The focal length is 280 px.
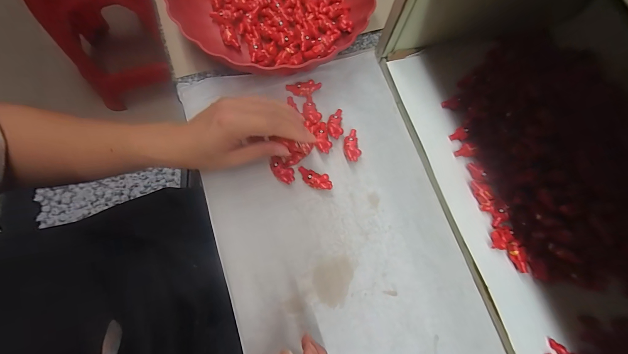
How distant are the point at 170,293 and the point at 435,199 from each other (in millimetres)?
343

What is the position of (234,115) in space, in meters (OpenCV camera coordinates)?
(-0.068, -0.052, 0.238)

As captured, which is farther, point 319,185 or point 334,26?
point 334,26

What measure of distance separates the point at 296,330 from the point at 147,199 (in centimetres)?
31.7

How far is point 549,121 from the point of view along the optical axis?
1.043ft

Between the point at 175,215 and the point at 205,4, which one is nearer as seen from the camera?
the point at 205,4

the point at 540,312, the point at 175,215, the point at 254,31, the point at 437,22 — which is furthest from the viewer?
the point at 175,215

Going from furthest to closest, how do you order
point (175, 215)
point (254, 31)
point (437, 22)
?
point (175, 215), point (254, 31), point (437, 22)

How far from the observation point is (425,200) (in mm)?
316

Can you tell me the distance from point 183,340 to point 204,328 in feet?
0.083

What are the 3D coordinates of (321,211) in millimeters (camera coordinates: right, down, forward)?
(8, 38, 306)

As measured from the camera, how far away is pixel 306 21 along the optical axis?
1.150 ft

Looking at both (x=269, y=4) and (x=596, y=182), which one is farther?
(x=269, y=4)

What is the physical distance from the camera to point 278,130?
24.8 centimetres

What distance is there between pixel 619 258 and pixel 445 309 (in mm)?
182

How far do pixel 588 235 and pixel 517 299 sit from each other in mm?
97

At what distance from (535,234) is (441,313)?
125mm

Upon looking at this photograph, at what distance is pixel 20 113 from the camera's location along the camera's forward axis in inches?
10.71

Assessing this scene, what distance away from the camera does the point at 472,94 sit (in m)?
0.334

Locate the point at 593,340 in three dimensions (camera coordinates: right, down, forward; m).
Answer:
(0.271, 0.158, 0.268)

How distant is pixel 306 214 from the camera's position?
0.996ft

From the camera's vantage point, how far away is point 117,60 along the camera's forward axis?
1175 mm

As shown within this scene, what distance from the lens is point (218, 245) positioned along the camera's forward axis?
0.284 metres
